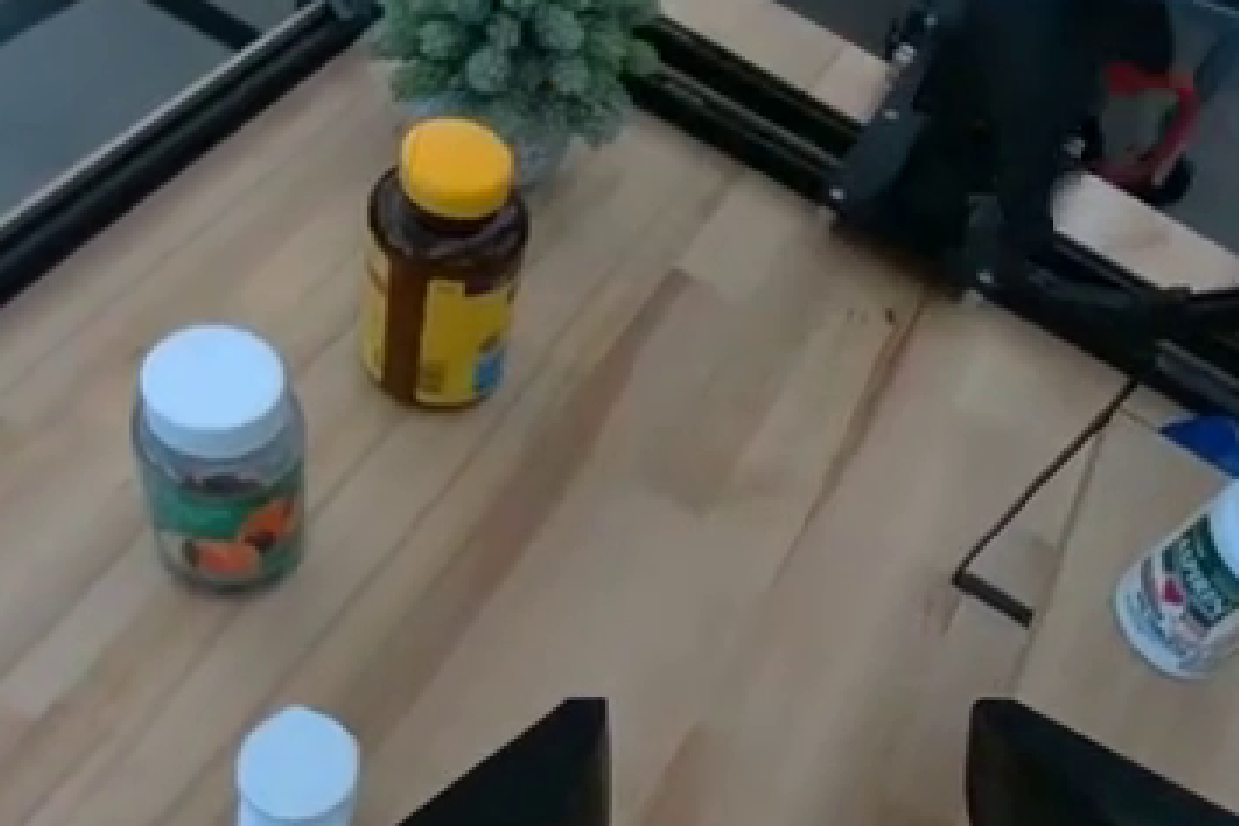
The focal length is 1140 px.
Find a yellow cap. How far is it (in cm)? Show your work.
Location: (453, 148)
Edges: (400, 169), (512, 169)
Size in the image = 512 - 400 = 112 px
Physical size ≈ 4.7 cm
Depth = focal length × physical size / size in the image = 1140 × 4.7 / 112 = 47.8 cm
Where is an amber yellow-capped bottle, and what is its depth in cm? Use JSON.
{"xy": [453, 222], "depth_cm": 48.8}
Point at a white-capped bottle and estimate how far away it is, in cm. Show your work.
Location: (295, 754)
Edges: (239, 801), (351, 801)
Size in the image = 351 - 239 = 112 px
Physical size ≈ 3.6 cm
Depth = focal length × physical size / size in the image = 1140 × 3.6 / 112 = 36.6 cm
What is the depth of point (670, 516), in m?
0.583
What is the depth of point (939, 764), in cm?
55.0
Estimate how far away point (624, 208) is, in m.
0.694
